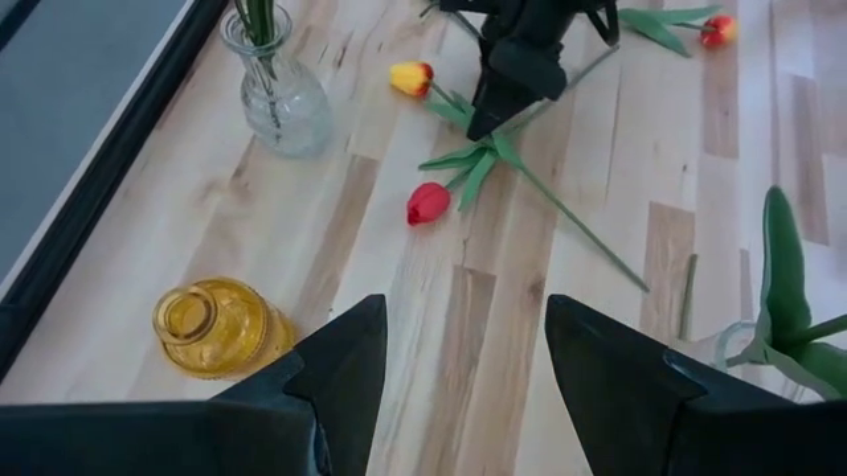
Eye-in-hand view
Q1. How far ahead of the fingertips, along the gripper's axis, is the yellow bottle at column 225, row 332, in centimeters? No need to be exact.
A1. 12 cm

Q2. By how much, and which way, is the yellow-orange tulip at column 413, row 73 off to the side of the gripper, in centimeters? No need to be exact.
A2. 3 cm left

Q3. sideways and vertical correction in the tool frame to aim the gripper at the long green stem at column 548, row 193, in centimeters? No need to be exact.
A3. 11 cm right, 4 cm down

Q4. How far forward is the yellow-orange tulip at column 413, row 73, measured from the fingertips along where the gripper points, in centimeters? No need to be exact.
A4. 37 cm

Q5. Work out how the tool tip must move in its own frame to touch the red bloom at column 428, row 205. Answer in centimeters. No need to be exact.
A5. 1 cm left, 4 cm down, 26 cm forward

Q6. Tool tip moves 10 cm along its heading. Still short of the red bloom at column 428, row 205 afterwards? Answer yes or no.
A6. yes

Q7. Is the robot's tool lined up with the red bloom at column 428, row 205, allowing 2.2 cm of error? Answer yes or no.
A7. no

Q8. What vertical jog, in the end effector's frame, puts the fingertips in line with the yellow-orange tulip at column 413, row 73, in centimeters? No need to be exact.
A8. 7 cm up

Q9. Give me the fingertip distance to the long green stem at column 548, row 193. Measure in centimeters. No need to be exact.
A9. 33 cm

